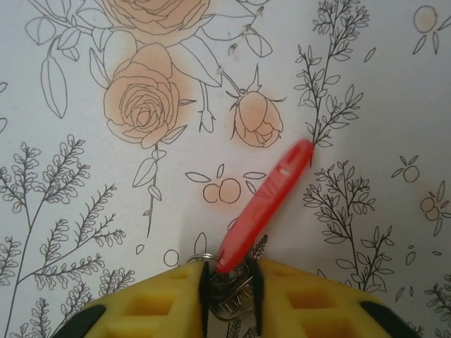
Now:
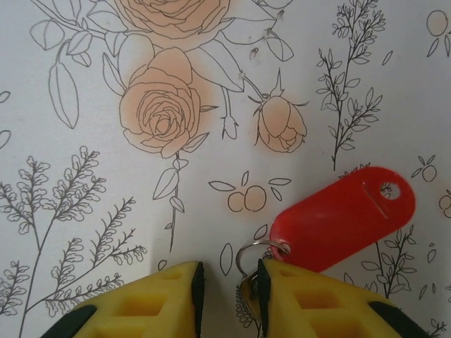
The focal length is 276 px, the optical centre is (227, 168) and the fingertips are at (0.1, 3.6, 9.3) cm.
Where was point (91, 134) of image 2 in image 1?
[78, 124]
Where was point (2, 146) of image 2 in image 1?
[0, 132]
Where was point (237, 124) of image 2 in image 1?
[214, 118]
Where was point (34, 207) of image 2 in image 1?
[26, 189]
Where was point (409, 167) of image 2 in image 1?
[390, 167]
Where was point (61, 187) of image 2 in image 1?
[50, 172]
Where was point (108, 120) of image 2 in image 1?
[93, 111]
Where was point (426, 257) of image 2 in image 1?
[404, 259]
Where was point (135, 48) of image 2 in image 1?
[119, 44]
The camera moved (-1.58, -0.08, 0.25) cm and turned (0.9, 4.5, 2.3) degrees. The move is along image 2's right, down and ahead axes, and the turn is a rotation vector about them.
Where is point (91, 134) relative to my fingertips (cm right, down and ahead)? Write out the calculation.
Same point in image 1: (78, 124)
Lens distortion: small
Corrected for the turn = (78, 124) rotated by (-0.9, -4.5, -2.3) degrees = (47, 133)
Parallax in x = 47 - 91 = -44 px
Pixels from centre = 47 - 227 = -180 px
Depth = (focal length * move right - pixels from centre * move ahead) / parallax = (276 * (-1.58) - (-180) * 0.25) / (-44) = (-436.08 - (-45)) / (-44) = -391.08 / (-44) = 8.9 cm
Right of the camera = (x - centre x) * depth / focal length = (91 - 227) * 8.9 / 276 = -4.4 cm
Down from the camera = (y - centre y) * depth / focal length = (134 - 168) * 8.9 / 276 = -1.1 cm
From the fingertips = (right, down, depth) - fingertips = (-4.4, -1.1, 8.9) - (0.1, 3.6, 9.3) = (-4.5, -4.7, -0.4) cm
Between the fingers? no
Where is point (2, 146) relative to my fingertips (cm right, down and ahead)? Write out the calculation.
Same point in image 1: (0, 132)
Lens distortion: small
Corrected for the turn = (0, 132) rotated by (-0.9, -4.5, -2.3) degrees = (-40, 144)
Parallax in x = -40 - 2 = -42 px
Pixels from centre = -40 - 227 = -267 px
Depth = (focal length * move right - pixels from centre * move ahead) / parallax = (276 * (-1.58) - (-267) * 0.25) / (-42) = (-436.08 - (-66.75)) / (-42) = -369.33 / (-42) = 8.8 cm
Right of the camera = (x - centre x) * depth / focal length = (2 - 227) * 8.8 / 276 = -7.2 cm
Down from the camera = (y - centre y) * depth / focal length = (146 - 168) * 8.8 / 276 = -0.7 cm
From the fingertips = (right, down, depth) - fingertips = (-7.2, -0.7, 8.8) - (0.1, 3.6, 9.3) = (-7.3, -4.3, -0.5) cm
Between the fingers? no
